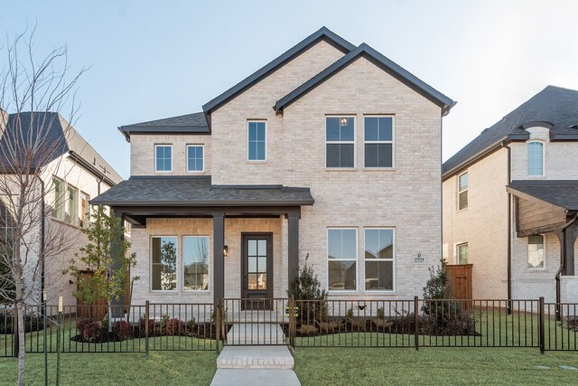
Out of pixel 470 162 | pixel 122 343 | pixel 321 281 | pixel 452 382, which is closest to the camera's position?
pixel 452 382

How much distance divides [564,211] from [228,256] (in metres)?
10.0

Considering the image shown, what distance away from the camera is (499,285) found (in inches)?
704

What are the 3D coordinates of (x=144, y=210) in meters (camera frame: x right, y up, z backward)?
(-3.99, -0.47, -13.82)

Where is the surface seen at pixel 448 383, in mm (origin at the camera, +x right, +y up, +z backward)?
(2541, -3038, -7996)

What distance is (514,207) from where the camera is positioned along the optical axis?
17.4 metres

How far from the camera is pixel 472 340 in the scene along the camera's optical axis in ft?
37.5

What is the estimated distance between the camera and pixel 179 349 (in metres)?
10.0

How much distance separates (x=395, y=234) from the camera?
14352 millimetres

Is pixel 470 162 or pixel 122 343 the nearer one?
pixel 122 343

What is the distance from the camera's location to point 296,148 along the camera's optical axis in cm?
1449

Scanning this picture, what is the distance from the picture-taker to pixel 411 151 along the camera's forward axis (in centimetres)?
1447

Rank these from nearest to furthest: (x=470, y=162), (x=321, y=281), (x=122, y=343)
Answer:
(x=122, y=343) → (x=321, y=281) → (x=470, y=162)

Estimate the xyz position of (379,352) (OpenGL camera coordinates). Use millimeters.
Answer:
(1832, -3209, -10125)

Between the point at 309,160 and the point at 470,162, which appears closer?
the point at 309,160

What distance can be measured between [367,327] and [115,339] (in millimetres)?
6216

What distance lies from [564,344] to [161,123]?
13091mm

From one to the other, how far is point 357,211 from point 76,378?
28.1 ft

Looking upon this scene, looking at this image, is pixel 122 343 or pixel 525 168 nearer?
pixel 122 343

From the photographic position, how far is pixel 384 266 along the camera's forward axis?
46.9ft

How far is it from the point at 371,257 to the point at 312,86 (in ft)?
17.0

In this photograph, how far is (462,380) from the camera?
822cm

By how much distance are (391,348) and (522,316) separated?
8156 millimetres
